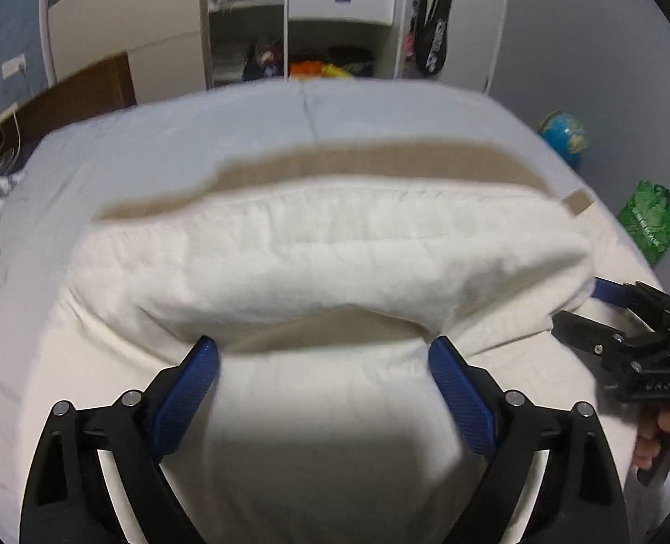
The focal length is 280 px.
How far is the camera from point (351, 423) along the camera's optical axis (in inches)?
4.49

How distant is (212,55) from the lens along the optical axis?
0.998 metres

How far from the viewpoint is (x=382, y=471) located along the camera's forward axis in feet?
0.327

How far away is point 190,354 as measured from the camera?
0.098 metres

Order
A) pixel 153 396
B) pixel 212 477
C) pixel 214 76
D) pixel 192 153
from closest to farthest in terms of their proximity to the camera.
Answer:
pixel 153 396, pixel 212 477, pixel 192 153, pixel 214 76

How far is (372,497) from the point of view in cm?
9.2

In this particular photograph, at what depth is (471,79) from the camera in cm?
154.7

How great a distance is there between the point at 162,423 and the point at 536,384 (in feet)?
0.599

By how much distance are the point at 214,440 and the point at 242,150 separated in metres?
0.329

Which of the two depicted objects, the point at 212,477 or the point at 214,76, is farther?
the point at 214,76

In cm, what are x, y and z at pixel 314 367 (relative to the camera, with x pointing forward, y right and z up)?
(13.0, -1.0, -4.6)

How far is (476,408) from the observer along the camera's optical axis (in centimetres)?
7.4

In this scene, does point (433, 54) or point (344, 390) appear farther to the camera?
point (433, 54)

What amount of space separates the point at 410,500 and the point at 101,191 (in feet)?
1.457

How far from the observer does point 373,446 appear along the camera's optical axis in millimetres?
108

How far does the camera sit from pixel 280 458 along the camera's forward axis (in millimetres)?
102

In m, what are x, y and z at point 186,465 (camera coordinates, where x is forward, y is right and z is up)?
(0.092, -0.065, -0.087)

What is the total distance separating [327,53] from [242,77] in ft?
1.853

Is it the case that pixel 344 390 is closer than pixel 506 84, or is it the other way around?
pixel 344 390

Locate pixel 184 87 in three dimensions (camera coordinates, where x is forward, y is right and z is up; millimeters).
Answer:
(980, -695, 862)

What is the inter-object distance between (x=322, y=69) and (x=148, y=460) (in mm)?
1627

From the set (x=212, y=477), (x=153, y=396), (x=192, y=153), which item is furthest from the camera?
(x=192, y=153)

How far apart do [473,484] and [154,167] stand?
1.455 ft
